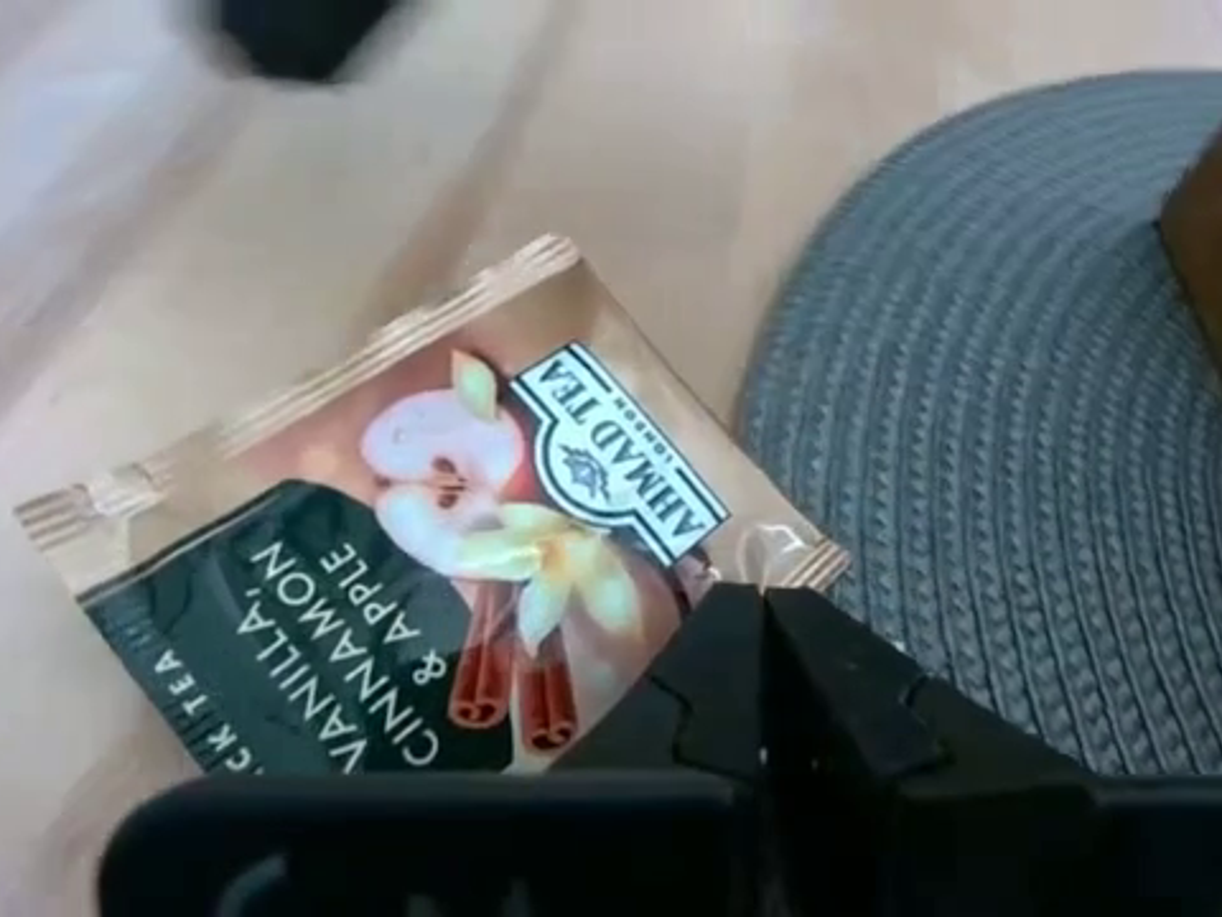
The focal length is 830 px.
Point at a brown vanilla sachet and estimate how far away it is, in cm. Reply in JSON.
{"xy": [393, 574], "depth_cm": 9.6}
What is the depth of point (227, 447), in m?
0.100
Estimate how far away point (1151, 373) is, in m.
0.142
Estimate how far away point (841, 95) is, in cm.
17.8
